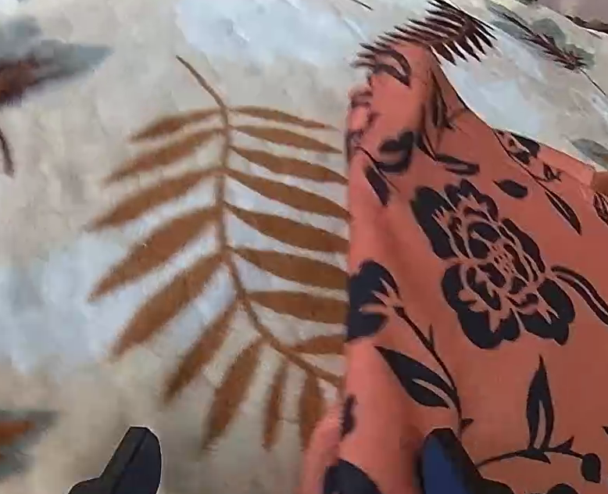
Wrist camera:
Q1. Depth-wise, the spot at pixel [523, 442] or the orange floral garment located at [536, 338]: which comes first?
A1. the spot at pixel [523, 442]

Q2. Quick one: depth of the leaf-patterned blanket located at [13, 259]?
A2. approx. 14 cm

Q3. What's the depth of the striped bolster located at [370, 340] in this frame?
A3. no striped bolster visible

